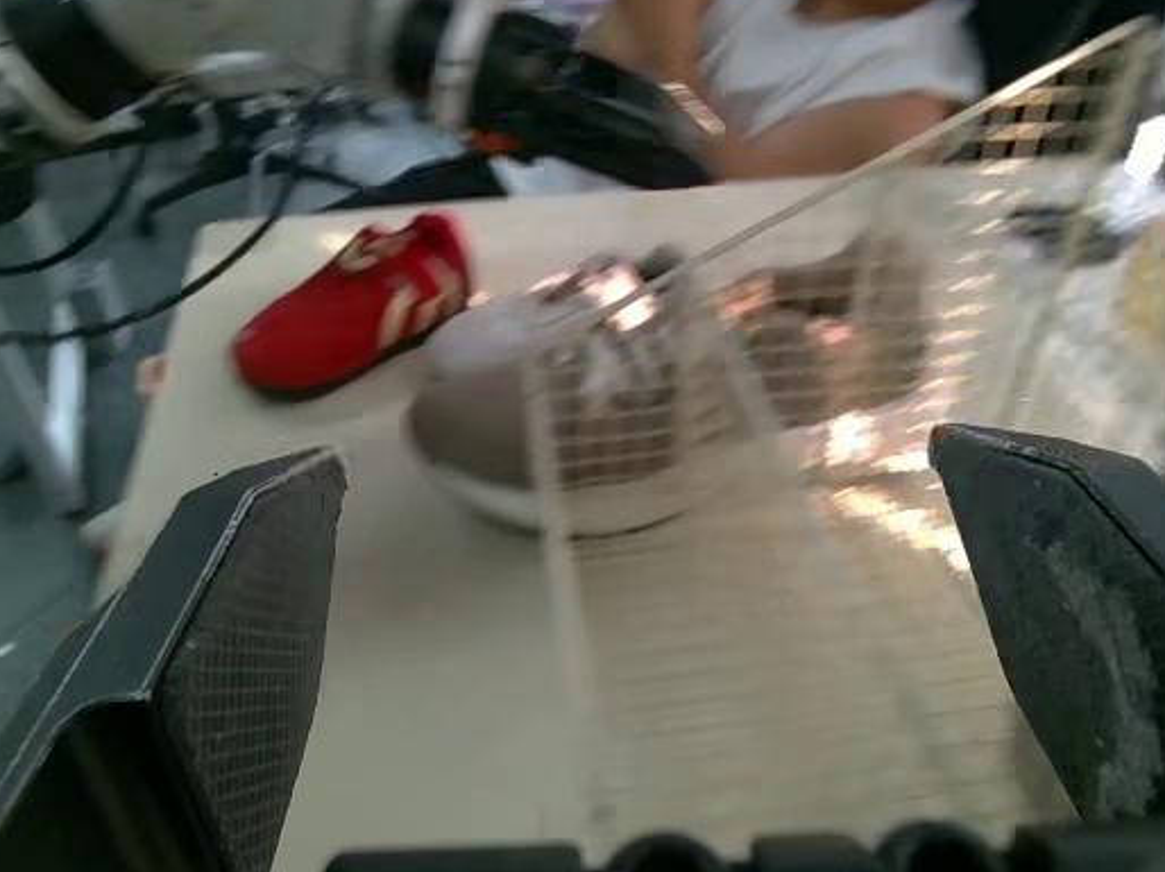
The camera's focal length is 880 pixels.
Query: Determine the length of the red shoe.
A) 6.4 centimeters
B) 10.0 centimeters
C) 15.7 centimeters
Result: C) 15.7 centimeters
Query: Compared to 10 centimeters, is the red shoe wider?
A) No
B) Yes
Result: A) No
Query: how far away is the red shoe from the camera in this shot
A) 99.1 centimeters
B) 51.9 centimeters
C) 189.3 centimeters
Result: B) 51.9 centimeters
